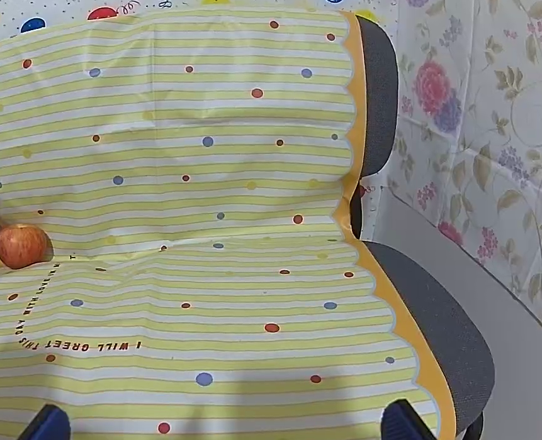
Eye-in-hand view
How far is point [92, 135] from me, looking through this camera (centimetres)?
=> 47.9
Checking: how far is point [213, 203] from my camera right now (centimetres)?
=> 56.8
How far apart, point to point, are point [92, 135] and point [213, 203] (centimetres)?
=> 20.1
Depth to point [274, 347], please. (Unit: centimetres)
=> 36.0
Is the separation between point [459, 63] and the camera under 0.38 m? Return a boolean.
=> False
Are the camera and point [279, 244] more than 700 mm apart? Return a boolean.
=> False
